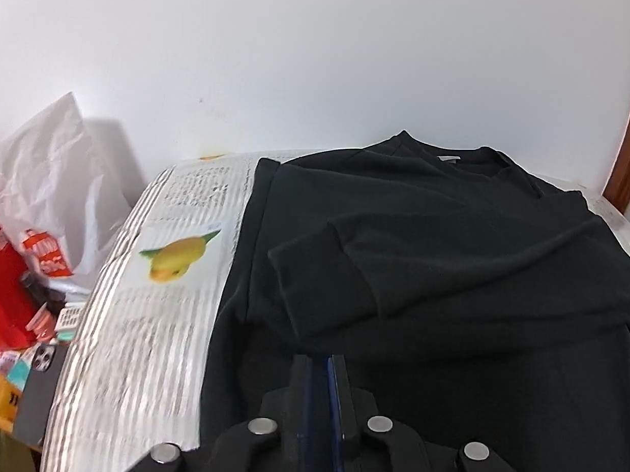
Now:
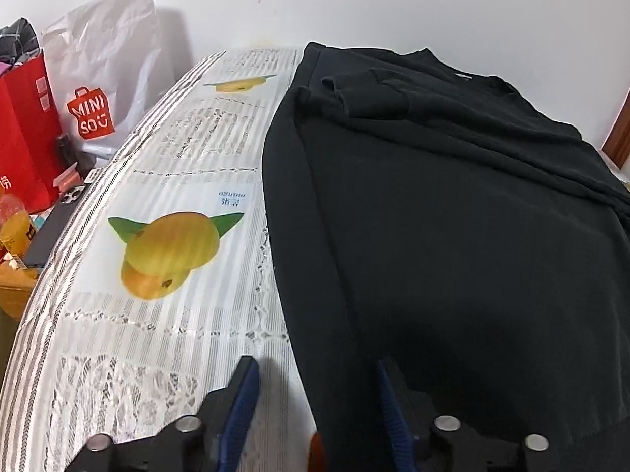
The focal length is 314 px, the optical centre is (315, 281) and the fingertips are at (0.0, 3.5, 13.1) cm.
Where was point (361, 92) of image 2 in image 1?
[313, 291]
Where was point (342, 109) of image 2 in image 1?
[290, 332]
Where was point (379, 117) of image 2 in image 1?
[341, 328]
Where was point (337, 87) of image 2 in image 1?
[283, 283]
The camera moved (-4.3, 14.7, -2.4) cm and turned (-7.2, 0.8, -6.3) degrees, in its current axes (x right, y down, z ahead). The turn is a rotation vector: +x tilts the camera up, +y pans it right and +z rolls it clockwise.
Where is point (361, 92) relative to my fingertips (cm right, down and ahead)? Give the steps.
In image 1: (313, 291)
Lens distortion: too large to triangulate
Depth: about 23.0 cm
Right of the camera: about 3.9 cm
Down from the camera: about -16.1 cm
Offset = (right, down, depth) - fingertips = (3.9, -16.1, 23.0) - (0.0, 3.5, 13.1) = (3.9, -19.6, 9.9) cm
Would the fingertips close on that exact spot? no
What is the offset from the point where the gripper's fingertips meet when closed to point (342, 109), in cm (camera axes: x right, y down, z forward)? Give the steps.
In image 1: (290, 332)
Lens distortion: too large to triangulate
Depth: about 22.8 cm
Right of the camera: about 2.2 cm
Down from the camera: about -14.1 cm
Offset = (right, down, depth) - fingertips = (2.2, -14.1, 22.8) - (0.0, 3.5, 13.1) = (2.2, -17.6, 9.7) cm
Would the fingertips close on that exact spot? no
